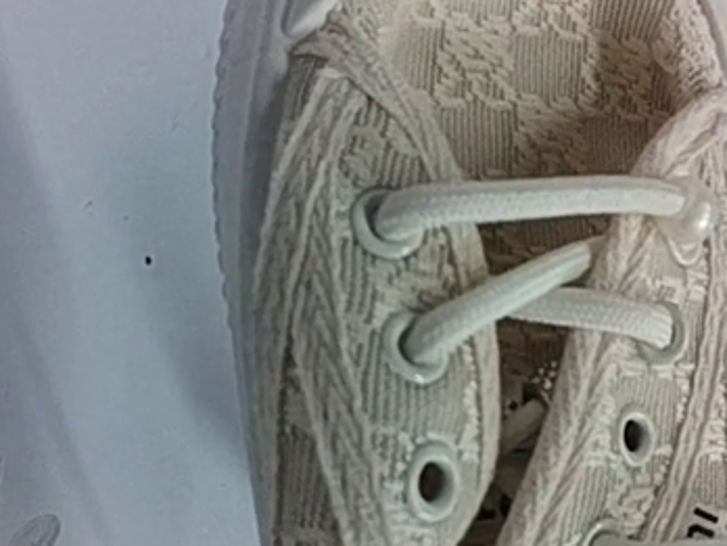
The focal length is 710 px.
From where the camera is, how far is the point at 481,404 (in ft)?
0.290

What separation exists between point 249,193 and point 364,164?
0.57 inches

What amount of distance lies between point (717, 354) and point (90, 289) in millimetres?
300

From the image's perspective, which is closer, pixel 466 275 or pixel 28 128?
pixel 466 275

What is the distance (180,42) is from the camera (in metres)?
0.429

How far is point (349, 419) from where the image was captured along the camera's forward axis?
8.2cm

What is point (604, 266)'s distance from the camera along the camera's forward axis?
9.6 cm

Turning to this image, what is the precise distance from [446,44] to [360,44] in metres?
0.020

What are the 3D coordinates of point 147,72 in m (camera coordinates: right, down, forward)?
(-0.128, -0.123, 0.405)

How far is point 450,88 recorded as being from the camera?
105 millimetres

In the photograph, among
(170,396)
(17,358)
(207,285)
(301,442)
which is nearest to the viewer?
(301,442)

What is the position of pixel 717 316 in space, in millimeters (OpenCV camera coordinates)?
(56, 6, 104)

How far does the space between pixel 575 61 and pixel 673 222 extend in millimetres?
32

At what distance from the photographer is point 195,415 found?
34.6 centimetres

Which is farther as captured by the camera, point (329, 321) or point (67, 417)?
point (67, 417)

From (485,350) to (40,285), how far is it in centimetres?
28.5

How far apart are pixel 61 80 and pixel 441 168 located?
341 mm

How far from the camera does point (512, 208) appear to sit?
0.291 ft

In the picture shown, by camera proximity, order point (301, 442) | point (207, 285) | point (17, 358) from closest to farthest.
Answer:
point (301, 442) → point (17, 358) → point (207, 285)

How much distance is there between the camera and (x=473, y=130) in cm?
10.6

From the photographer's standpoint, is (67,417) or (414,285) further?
(67,417)

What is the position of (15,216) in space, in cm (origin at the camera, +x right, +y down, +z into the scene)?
(-17.1, -3.0, 32.2)

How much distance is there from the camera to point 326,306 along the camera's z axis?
82 millimetres
